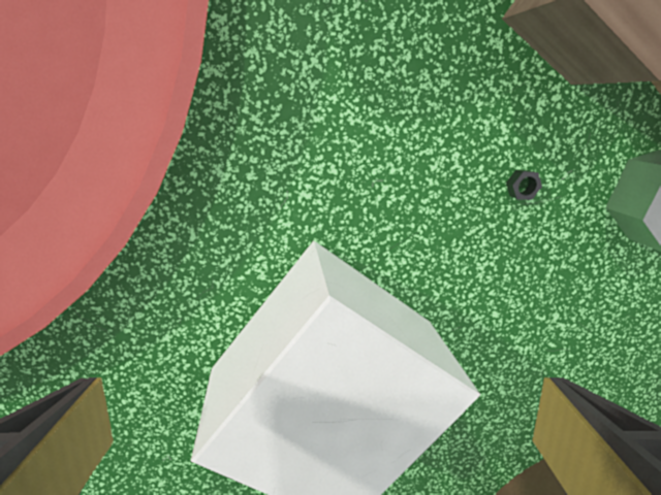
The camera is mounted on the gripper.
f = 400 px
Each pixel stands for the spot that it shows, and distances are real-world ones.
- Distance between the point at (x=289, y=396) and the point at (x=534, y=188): 10.7 centimetres
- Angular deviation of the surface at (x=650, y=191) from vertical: 1 degree
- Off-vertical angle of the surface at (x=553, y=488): 4 degrees
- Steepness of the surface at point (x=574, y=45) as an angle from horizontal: 90 degrees
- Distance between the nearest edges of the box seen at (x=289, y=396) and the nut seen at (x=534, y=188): 5.5 centimetres
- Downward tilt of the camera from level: 68 degrees
